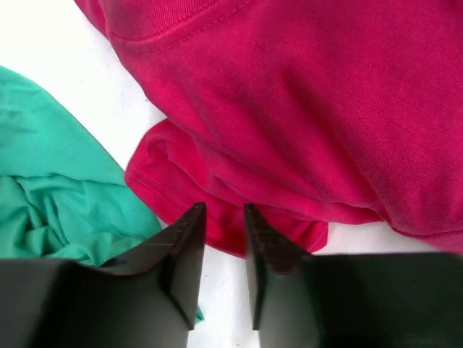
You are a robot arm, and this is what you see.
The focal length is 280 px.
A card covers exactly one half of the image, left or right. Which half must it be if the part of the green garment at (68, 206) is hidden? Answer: Left
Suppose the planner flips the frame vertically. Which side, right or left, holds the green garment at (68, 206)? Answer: Left
